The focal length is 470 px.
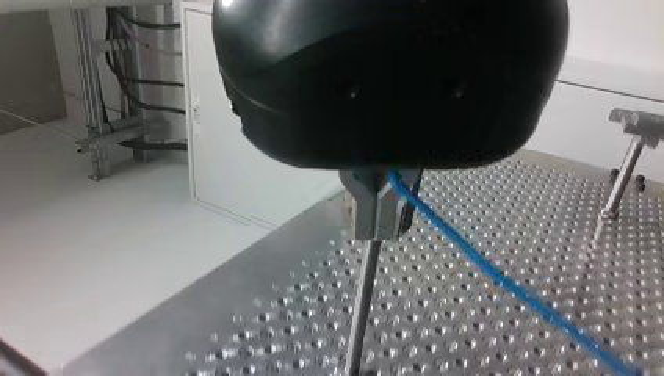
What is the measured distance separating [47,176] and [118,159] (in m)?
0.27

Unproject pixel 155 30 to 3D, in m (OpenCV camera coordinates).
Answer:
(-0.691, -0.656, 1.820)

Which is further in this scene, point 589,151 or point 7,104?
point 7,104

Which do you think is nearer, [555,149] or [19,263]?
[555,149]

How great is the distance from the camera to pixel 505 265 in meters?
0.40

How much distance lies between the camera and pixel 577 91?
101.1 centimetres

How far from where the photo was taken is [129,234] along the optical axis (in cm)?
159.7

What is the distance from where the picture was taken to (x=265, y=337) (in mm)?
294

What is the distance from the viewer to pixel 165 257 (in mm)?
1507

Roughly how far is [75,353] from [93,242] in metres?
0.48

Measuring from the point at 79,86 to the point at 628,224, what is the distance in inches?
96.25

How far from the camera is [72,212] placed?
1689mm

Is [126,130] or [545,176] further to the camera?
[126,130]

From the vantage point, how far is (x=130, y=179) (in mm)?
1927

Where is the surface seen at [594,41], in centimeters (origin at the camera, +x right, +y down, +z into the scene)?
(61.0, -38.3, 113.3)

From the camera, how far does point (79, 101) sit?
2.34m

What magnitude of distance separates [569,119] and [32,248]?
156.5cm
